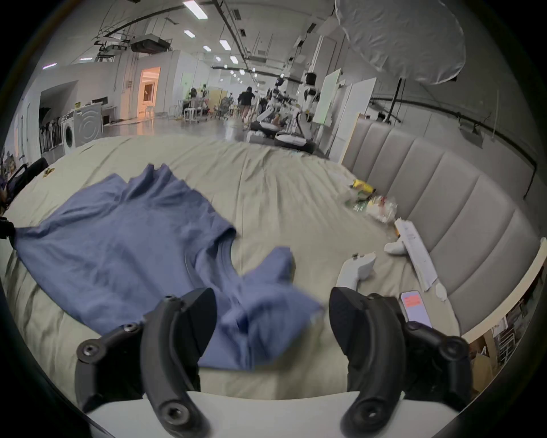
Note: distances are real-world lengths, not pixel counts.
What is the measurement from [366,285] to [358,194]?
0.47 meters

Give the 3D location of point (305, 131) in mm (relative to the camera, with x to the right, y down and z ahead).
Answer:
(551, -1532, 2533)

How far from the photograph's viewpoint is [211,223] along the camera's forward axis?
32.5 cm

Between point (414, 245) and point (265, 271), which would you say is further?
point (414, 245)

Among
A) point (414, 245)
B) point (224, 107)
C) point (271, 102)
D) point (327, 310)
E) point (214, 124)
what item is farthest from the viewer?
point (224, 107)

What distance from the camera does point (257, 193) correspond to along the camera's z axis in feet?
1.54

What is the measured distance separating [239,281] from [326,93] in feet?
13.93

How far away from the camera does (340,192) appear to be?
0.62 metres

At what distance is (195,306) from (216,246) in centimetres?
21.9

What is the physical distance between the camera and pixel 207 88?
4.61 meters

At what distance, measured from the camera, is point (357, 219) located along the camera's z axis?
0.49 m

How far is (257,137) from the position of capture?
298.4cm

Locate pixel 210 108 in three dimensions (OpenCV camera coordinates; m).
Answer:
(-2.430, -4.273, 5.012)

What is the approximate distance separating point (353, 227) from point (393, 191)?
1.050 ft

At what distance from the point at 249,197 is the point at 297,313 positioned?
0.34m

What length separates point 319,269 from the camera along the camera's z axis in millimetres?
305

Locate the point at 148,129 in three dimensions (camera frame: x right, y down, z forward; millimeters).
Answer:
(-3502, -2517, 3144)

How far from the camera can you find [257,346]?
0.16 m

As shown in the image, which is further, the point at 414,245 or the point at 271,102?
the point at 271,102

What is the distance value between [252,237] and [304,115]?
2.70 m

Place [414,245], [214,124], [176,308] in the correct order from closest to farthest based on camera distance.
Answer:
1. [176,308]
2. [414,245]
3. [214,124]

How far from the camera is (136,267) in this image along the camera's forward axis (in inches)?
7.86

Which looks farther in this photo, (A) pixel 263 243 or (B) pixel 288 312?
(A) pixel 263 243
